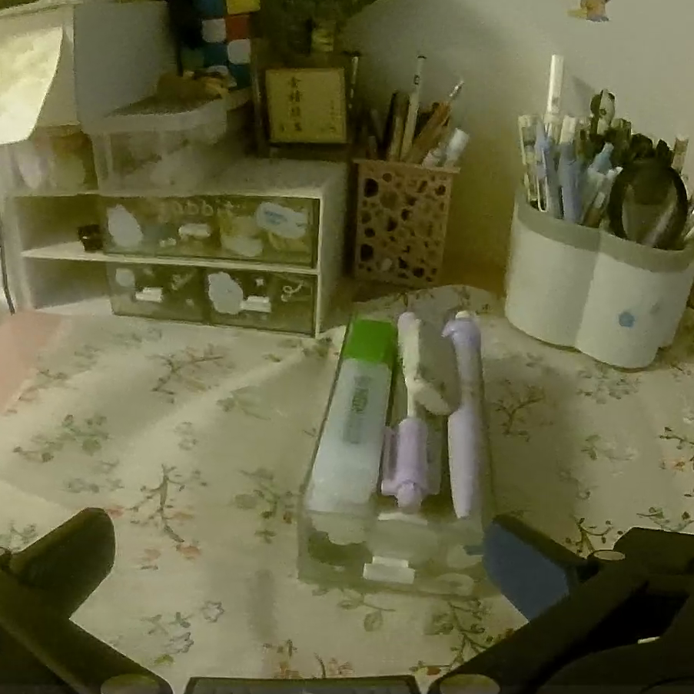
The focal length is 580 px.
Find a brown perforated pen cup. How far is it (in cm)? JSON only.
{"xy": [400, 199], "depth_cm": 39.6}
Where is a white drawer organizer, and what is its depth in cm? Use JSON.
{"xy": [247, 247], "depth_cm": 33.7}
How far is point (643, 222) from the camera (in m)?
0.31
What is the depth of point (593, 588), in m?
0.08
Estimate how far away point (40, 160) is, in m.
0.31
